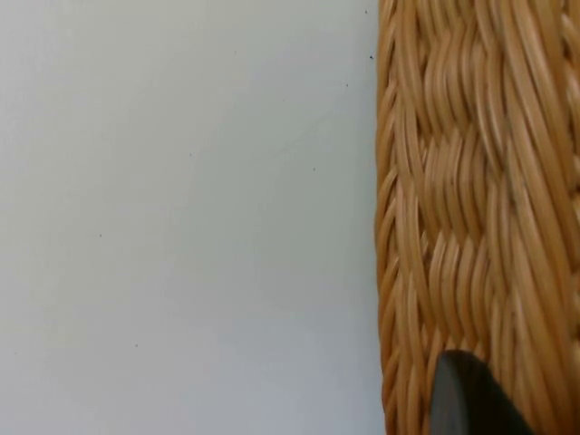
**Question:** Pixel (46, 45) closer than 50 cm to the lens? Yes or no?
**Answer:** yes

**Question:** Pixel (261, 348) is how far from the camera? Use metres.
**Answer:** around 0.280 m

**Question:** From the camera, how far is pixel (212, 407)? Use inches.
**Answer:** around 10.6 in

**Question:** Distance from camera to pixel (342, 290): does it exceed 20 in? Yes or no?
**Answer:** no

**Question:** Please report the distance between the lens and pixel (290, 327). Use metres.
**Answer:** around 0.286 m

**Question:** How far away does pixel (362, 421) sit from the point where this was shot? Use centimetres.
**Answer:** around 30.5 cm

